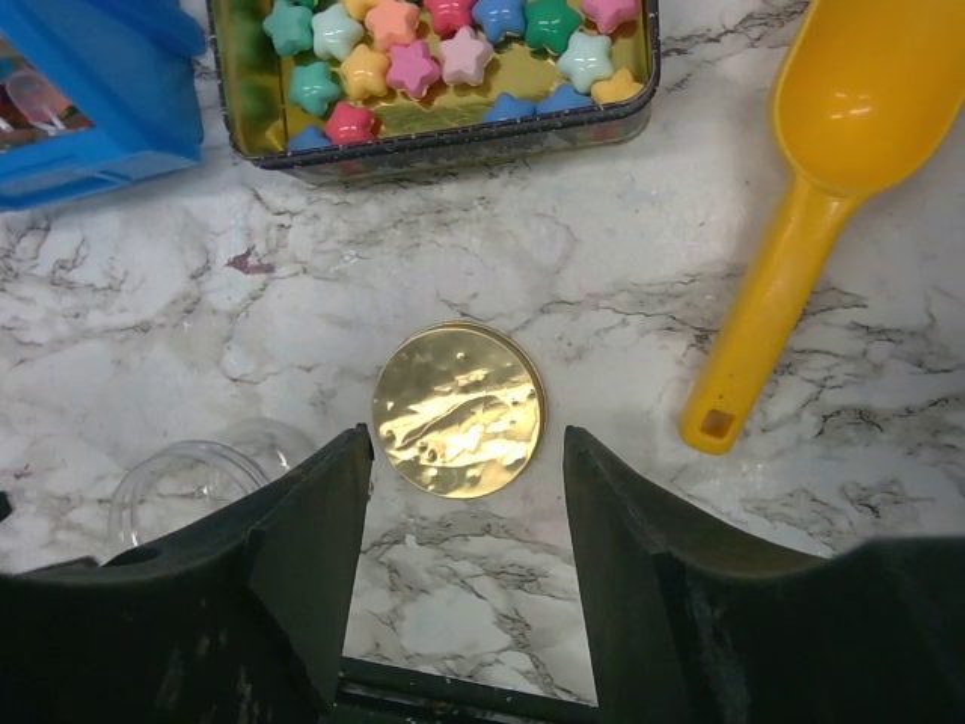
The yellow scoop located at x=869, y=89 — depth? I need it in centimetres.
~21.0 cm
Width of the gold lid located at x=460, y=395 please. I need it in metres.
~0.080 m
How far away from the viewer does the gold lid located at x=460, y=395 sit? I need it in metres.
~0.275 m
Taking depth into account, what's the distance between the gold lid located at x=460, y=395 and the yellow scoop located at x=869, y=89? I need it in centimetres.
~19.9 cm
